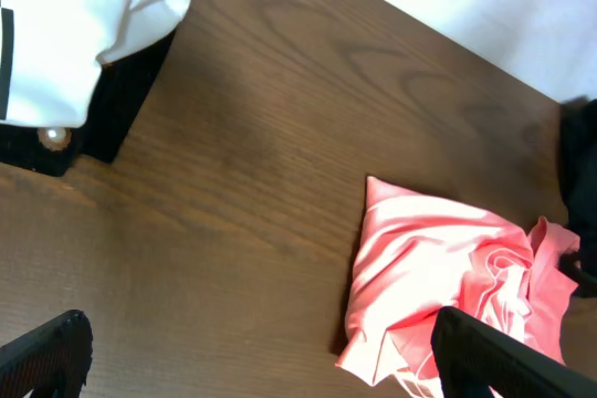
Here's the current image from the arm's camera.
to reach the pink shirt at pixel 451,275 do the jaws go right?
yes

Find the distance between the pink shirt at pixel 451,275 and the camera. In inches, please.
14.8 in

